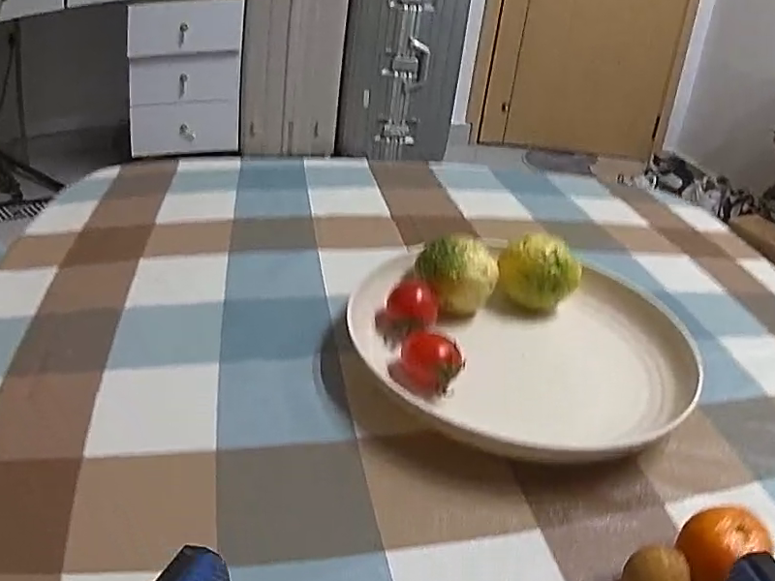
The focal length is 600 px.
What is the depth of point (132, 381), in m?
0.274
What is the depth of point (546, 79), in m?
2.248
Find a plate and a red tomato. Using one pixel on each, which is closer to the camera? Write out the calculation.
Plate: at (585, 382), depth ≈ 33.3 cm
Red tomato: at (429, 360), depth ≈ 29.1 cm
Compare the depths: 29.1 < 33.3
Closer: red tomato
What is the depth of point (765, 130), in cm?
202.0
